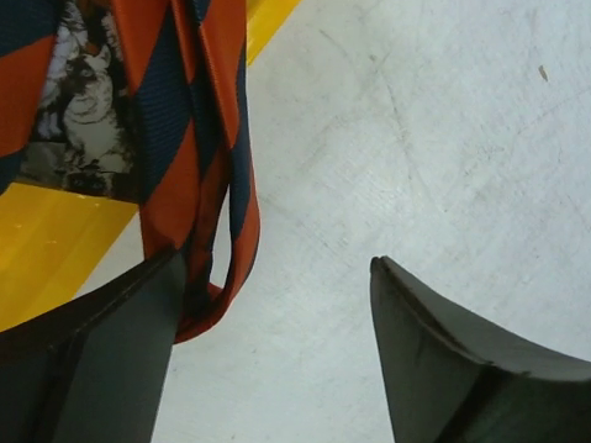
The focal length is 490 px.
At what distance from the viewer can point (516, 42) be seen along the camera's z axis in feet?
0.925

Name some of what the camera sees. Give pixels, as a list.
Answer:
- brown-and-cream patterned tie [85, 106]

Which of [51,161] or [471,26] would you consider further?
[471,26]

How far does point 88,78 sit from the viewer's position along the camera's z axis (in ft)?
0.420

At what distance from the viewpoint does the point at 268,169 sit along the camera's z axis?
253 millimetres

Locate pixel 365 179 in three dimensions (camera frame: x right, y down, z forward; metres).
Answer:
(0.040, -0.024, 0.279)

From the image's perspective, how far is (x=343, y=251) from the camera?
293mm

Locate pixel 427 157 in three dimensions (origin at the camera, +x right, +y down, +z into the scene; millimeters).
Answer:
(79, -38, 290)

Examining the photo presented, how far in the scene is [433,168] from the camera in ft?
0.967

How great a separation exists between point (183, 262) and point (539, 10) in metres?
0.259

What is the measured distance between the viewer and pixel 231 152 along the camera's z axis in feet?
0.454

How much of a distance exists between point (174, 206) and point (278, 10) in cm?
7.7

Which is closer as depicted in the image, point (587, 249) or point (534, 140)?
point (534, 140)

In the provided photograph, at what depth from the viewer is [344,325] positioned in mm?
316

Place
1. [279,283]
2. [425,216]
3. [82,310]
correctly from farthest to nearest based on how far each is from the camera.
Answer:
[425,216] > [279,283] > [82,310]

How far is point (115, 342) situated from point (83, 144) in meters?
0.066

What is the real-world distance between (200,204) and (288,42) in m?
0.122

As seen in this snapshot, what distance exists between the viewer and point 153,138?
125 mm
